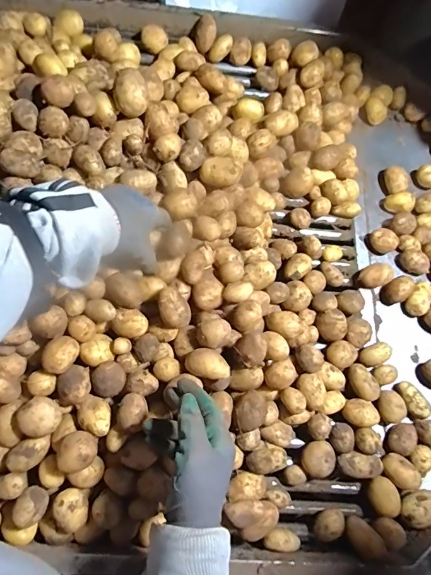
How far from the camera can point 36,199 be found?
36.3 centimetres

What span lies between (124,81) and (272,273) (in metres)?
0.354

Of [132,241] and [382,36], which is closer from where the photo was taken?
[132,241]

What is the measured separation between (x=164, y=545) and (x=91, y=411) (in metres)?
0.201

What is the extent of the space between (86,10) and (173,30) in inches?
6.93

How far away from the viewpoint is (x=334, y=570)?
491mm

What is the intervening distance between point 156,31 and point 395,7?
0.715m

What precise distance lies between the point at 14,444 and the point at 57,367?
0.117m

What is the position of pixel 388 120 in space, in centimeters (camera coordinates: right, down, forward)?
(35.6, -34.3, 83.4)

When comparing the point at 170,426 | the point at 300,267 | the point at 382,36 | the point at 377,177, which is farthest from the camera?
the point at 382,36

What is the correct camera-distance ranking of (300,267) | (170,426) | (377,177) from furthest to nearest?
(377,177) > (300,267) > (170,426)

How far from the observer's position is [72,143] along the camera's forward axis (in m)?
0.572

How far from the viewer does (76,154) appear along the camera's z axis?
1.845 feet

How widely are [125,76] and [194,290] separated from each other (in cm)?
32.2

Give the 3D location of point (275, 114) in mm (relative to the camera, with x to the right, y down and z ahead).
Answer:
(107, -310, 717)

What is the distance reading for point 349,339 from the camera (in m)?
0.636

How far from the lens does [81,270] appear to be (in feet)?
1.369

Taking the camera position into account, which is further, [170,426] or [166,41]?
[166,41]

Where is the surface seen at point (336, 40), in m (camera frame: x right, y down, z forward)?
(0.246, -0.504, 0.829)

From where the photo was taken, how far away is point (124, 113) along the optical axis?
57.4cm

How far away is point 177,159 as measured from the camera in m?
0.596

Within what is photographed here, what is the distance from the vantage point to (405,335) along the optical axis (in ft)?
2.244

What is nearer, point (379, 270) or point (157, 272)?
point (157, 272)
